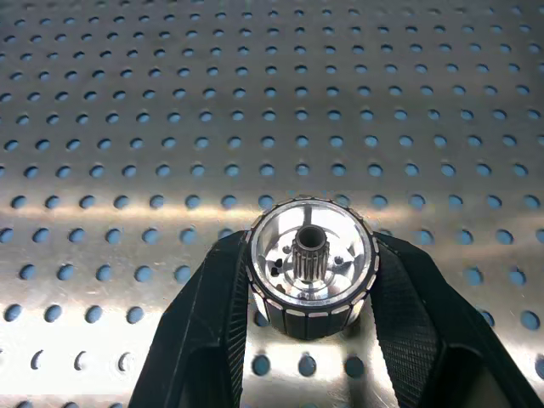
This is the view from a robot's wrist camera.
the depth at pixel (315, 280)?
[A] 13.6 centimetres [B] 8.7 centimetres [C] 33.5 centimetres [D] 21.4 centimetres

B

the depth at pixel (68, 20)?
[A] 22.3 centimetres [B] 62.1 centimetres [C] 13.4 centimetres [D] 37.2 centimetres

A

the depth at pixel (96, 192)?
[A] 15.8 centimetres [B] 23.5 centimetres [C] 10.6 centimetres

A

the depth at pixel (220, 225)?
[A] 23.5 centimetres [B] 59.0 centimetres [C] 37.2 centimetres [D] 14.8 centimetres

D

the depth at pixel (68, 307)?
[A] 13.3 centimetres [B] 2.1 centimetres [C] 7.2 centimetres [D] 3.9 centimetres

A

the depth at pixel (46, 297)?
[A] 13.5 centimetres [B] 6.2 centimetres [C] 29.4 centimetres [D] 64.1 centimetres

A

